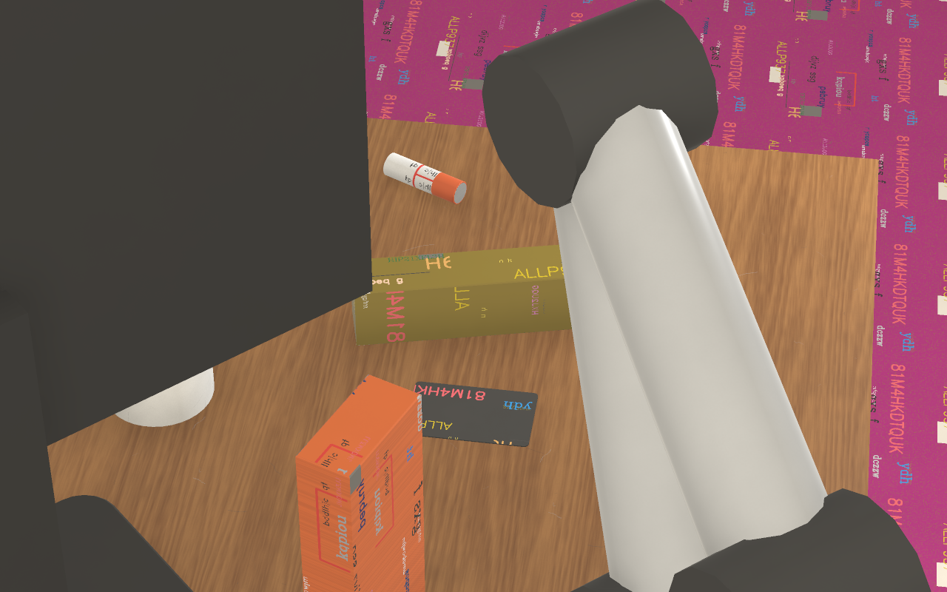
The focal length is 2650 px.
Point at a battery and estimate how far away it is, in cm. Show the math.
Location: (425, 178)
Edges: (384, 161), (465, 194)
Span in pixels = √((465 − 384)² + (194 − 161)²) = 87 px
True span ≈ 6.8 cm
Distance = focal length × true span / span in pixels = 2650 × 6.8 / 87 = 207.1 cm
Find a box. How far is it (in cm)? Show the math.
Location: (463, 295)
Edges: (456, 252), (463, 336)
Span in pixels = √((463 − 456)² + (336 − 252)²) = 84 px
True span ≈ 6.0 cm
Distance = focal length × true span / span in pixels = 2650 × 6.0 / 84 = 189.3 cm
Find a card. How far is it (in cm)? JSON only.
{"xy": [476, 414], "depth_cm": 182.3}
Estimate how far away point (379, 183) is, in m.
2.021
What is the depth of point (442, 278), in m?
1.859
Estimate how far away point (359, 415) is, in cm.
156.4
